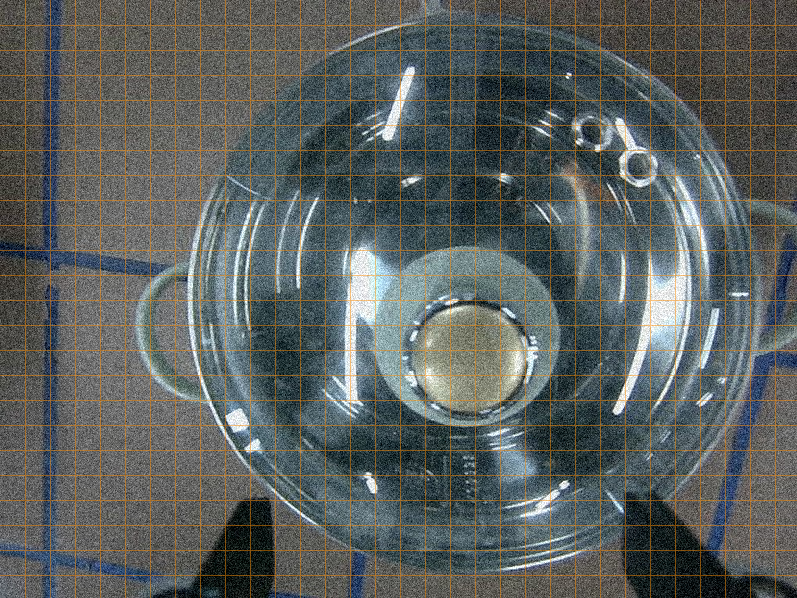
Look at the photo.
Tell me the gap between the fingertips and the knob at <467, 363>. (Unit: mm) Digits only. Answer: 49
